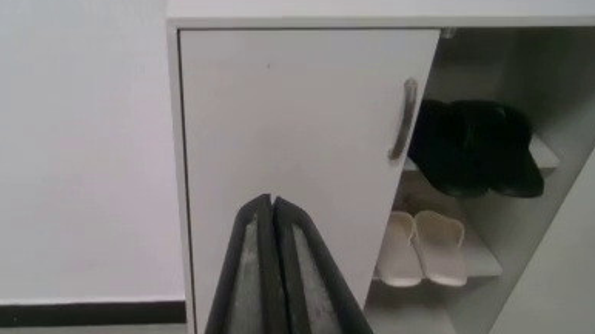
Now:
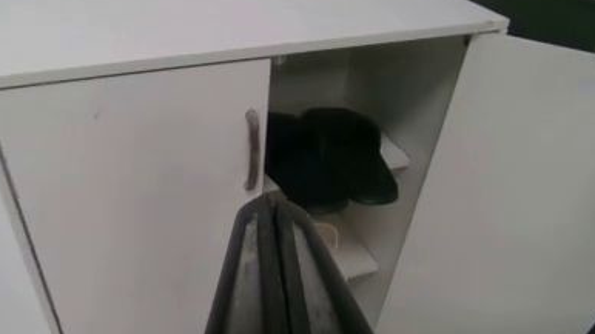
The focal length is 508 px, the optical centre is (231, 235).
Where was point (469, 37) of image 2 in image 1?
out of view
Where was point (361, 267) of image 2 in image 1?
[482, 267]
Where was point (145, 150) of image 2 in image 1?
[306, 105]
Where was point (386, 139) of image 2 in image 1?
[537, 138]
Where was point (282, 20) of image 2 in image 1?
out of view
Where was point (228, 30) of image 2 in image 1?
[404, 0]
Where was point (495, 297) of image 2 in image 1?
out of view
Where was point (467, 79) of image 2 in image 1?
out of view
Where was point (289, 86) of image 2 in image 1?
[443, 74]
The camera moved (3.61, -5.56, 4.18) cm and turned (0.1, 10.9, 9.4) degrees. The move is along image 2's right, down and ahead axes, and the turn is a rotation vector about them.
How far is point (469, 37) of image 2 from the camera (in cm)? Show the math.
Same point in image 1: out of view, so can't triangulate
Depth by eye ≈ 55.4 cm
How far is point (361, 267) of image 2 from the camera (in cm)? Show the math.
Same point in image 1: (482, 267)
Lens distortion: small
Corrected for the turn = (482, 267) rotated by (-0.1, -10.9, -9.4) degrees = (373, 235)
Shift in y = 235 - 267 = -32 px
Pixels from centre = 235 - 235 = 0 px
Depth = (focal length * move down - pixels from centre * move ahead) / shift = (508 * (-5.56) - 0 * 4.18) / (-32) = (-2824.48 - 0) / (-32) = -2824.48 / (-32) = 88.3 cm
